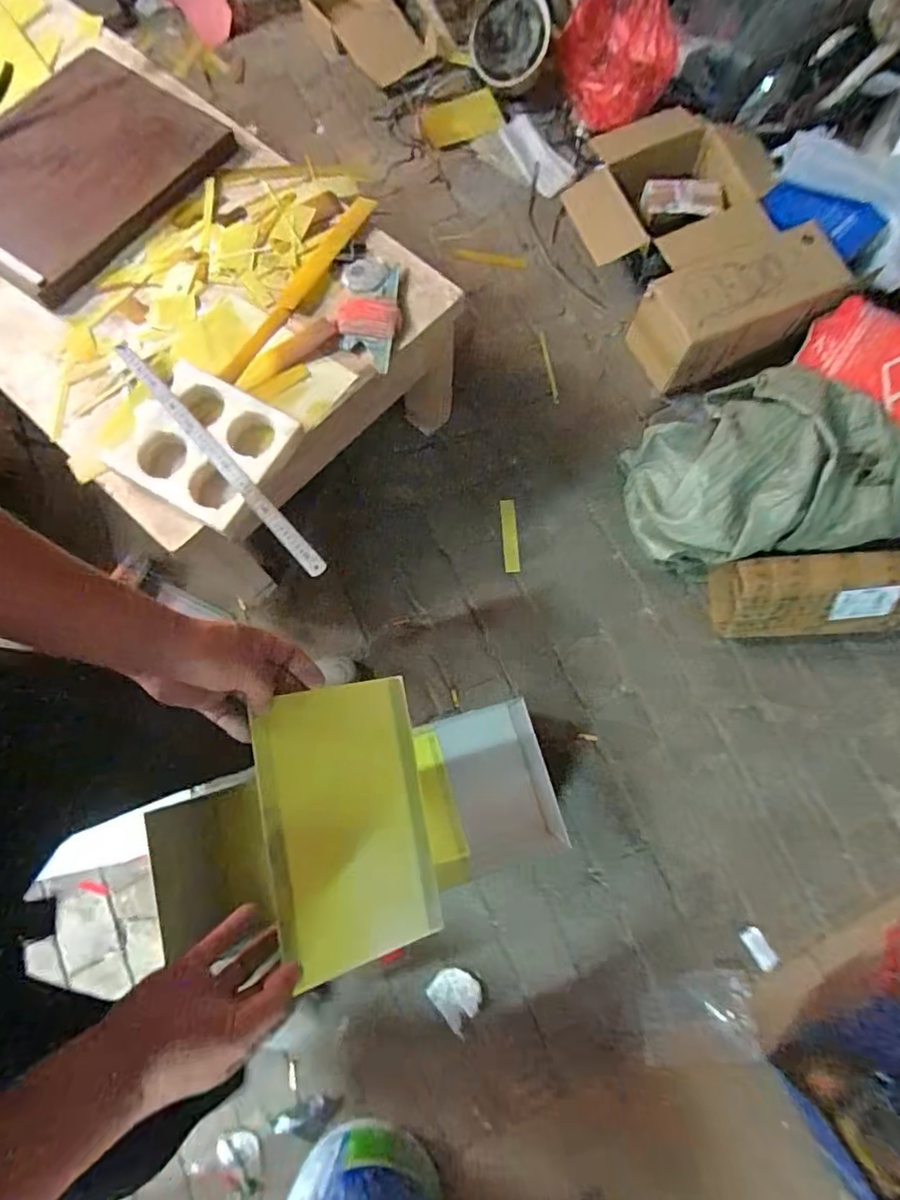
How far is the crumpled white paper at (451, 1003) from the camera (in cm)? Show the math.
Edges: (431, 980), (478, 1015)
Physical size ≈ 11.1 cm
Size in the image = √((478 − 431)² + (1015 − 980)²) = 59 px
Focal length ≈ 570 px
Depth = focal length × physical size ÷ size in the image = 570 × 11.1 ÷ 59 = 107.2 cm
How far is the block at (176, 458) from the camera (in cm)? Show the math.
Edges: (137, 405), (264, 479)
Physical size ≈ 24.5 cm
Size in the image = √((264 − 137)² + (479 − 405)²) = 147 px
Depth = focal length × physical size ÷ size in the image = 570 × 24.5 ÷ 147 = 95.0 cm
